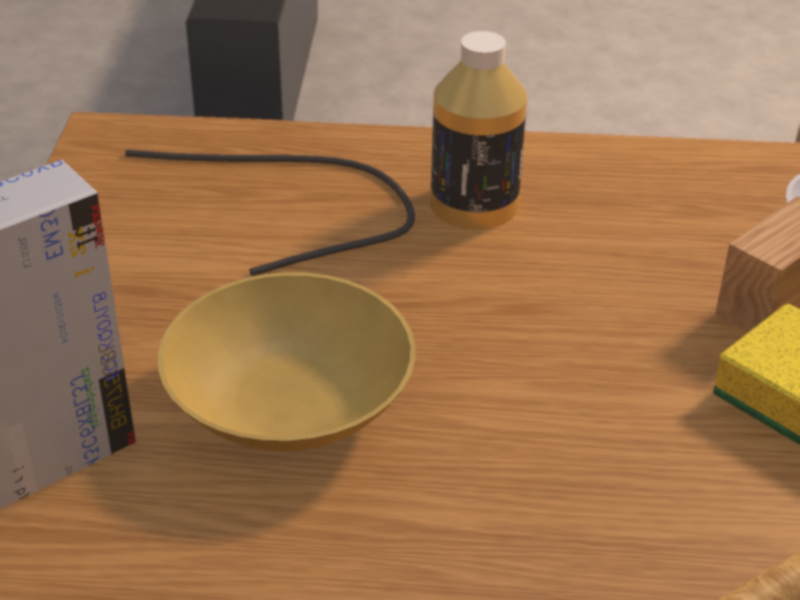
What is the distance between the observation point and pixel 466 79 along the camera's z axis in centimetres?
90.8

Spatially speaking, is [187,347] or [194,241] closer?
[187,347]

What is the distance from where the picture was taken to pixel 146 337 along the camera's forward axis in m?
0.865

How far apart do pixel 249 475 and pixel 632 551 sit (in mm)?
220

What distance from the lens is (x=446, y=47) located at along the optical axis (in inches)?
105.90

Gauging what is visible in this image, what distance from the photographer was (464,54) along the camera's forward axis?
0.904 meters

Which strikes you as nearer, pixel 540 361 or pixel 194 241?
pixel 540 361

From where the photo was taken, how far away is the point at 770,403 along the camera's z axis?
0.796m

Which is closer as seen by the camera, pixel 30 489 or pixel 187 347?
pixel 30 489

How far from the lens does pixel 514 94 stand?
0.915 metres

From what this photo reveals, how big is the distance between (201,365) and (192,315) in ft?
0.103

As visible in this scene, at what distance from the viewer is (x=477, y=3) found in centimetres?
284.5

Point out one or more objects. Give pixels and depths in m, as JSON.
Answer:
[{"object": "bowl", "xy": [286, 360], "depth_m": 0.843}, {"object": "block", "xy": [762, 269], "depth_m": 0.845}]

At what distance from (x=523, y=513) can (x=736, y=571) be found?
11.8 centimetres

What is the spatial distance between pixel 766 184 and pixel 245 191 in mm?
392

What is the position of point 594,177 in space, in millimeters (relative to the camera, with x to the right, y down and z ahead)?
(147, -93, 1018)

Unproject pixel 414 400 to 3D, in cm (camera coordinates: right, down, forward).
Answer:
(0.9, 6.1, 82.2)

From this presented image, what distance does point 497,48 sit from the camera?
89.9cm
